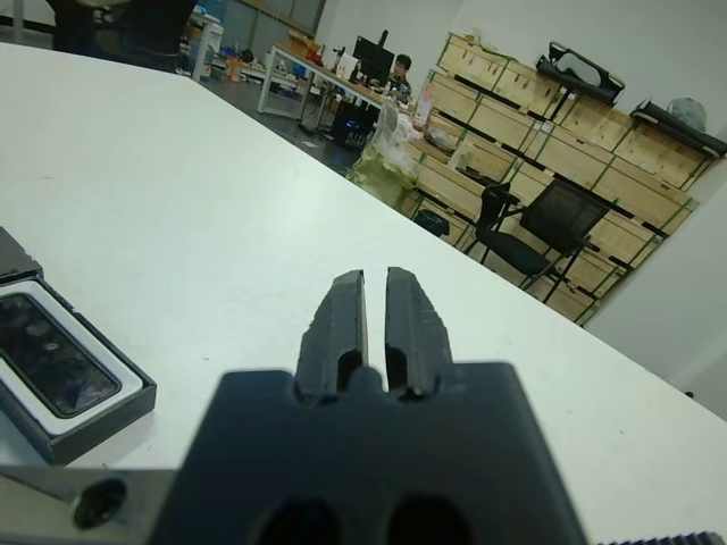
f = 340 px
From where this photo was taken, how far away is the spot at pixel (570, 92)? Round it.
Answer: About 8 feet.
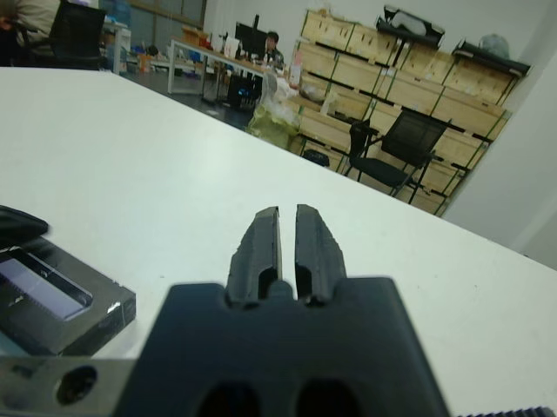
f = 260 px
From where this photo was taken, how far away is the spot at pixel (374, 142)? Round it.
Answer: About 8 feet.
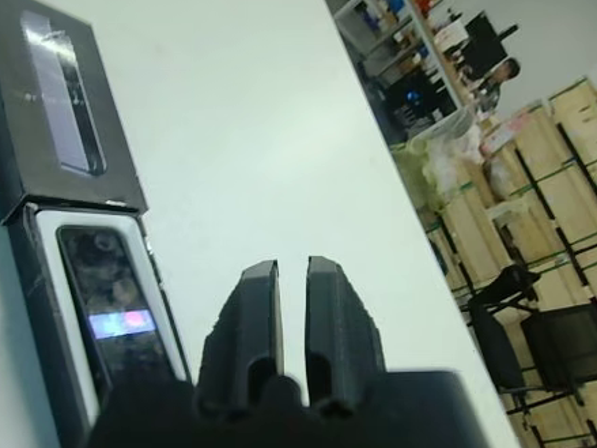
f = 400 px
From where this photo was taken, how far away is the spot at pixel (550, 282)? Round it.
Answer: About 8 feet.
